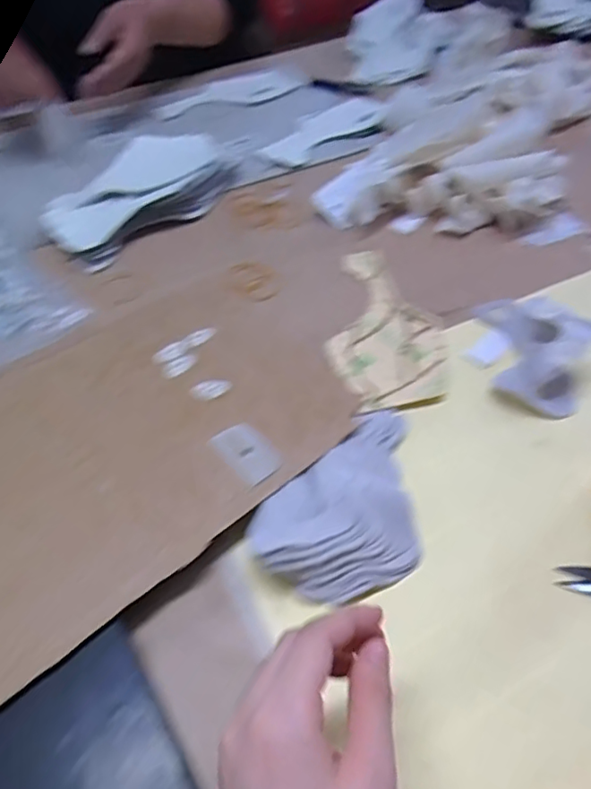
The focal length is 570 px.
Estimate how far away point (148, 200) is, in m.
0.607
